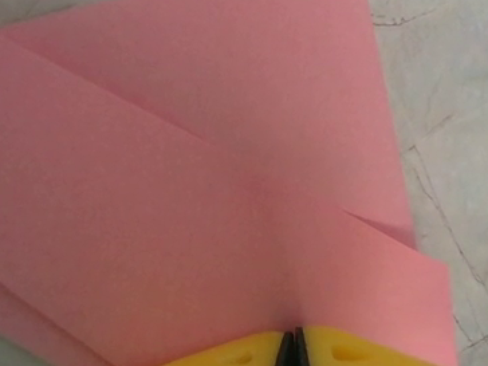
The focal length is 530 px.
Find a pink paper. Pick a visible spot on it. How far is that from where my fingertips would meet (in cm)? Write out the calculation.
Where the fingertips would meet: pixel (289, 352), depth ≈ 9.3 cm
Pink paper: pixel (126, 228), depth ≈ 7.1 cm
Forward = object depth − fingertip depth = 7.1 − 9.3 = -2.2 cm
Right of the fingertips ≈ -2.2 cm
Down from the fingertips ≈ -2.5 cm
Straight-line distance = √(forward² + right² + down²) = √((-2.2)² + (-2.2)² + (-2.5)²) = 4.0 cm
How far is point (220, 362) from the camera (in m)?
0.075
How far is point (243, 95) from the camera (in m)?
0.078
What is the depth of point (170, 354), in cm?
7.8
